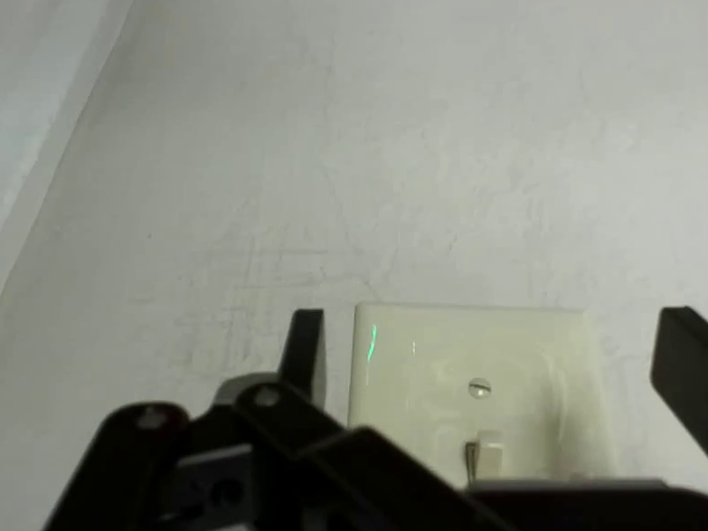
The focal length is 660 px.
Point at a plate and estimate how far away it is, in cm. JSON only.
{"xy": [453, 357], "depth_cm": 21.4}
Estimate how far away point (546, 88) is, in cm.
29.6
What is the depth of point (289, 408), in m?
0.113
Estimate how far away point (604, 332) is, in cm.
22.2
